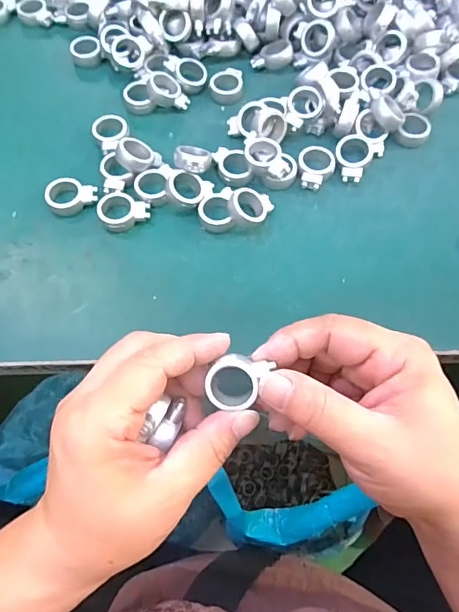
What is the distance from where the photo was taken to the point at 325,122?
340mm

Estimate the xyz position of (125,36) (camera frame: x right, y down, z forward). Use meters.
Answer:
(-0.081, -0.211, 0.360)

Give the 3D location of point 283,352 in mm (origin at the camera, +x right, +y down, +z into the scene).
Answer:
(25, 21, 210)

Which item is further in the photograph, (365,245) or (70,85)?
(70,85)

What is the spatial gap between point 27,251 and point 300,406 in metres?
0.210

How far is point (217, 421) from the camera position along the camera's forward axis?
20.7cm

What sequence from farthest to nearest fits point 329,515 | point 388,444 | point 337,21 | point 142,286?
point 337,21
point 329,515
point 142,286
point 388,444

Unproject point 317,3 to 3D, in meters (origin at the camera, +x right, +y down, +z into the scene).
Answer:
(0.071, -0.244, 0.370)

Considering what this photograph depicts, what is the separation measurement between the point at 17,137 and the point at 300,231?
0.225 meters

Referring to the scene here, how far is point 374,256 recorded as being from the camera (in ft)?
0.982

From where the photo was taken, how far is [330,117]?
0.330m

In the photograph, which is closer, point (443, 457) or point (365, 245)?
point (443, 457)

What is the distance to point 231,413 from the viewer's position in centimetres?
21.1

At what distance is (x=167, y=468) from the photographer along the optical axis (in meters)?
0.196

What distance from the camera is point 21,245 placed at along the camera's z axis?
304mm

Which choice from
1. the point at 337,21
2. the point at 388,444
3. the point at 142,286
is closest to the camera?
the point at 388,444

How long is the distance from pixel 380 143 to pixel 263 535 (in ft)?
0.963

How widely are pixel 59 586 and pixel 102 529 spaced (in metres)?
0.035

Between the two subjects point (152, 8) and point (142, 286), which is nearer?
point (142, 286)

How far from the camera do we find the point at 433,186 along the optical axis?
32.6 cm

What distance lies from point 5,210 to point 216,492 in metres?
0.257

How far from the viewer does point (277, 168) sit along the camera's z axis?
30.9 centimetres

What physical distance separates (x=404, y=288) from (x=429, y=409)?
0.380ft
